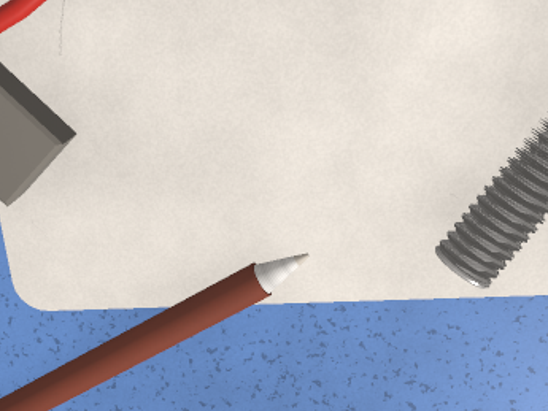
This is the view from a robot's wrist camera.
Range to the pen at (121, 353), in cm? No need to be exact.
21 cm, roughly.
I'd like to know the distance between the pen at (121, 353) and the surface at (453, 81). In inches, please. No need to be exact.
About 4 in apart.
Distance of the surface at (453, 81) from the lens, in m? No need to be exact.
About 0.19 m from the camera.
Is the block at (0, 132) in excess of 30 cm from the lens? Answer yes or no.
No.
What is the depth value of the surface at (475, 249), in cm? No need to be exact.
It's 18 cm away.
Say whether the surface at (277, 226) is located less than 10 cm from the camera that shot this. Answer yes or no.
No.
